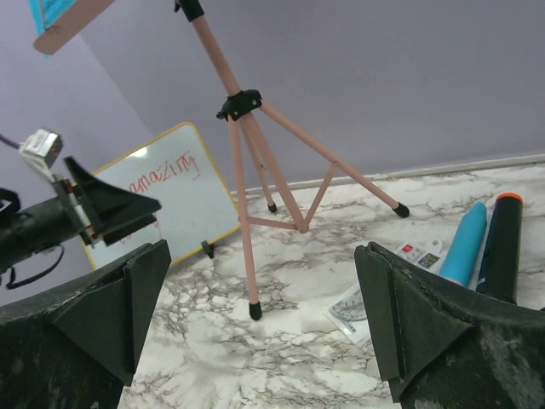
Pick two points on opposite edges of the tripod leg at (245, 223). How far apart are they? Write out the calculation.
True span ~ 29.9 cm
Edge pixels: (234, 121), (256, 319)
Span in pixels = sqrt((256 - 234)**2 + (319 - 121)**2) = 199 px
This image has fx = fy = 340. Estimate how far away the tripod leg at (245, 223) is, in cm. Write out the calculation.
Depth = focal length * true span / span in pixels = 340 * 29.9 / 199 = 51.1 cm
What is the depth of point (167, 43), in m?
0.759
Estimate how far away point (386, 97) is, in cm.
61.4
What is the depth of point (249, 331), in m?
0.506
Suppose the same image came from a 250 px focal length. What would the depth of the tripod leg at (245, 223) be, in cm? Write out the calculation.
Depth = focal length * true span / span in pixels = 250 * 29.9 / 199 = 37.6 cm
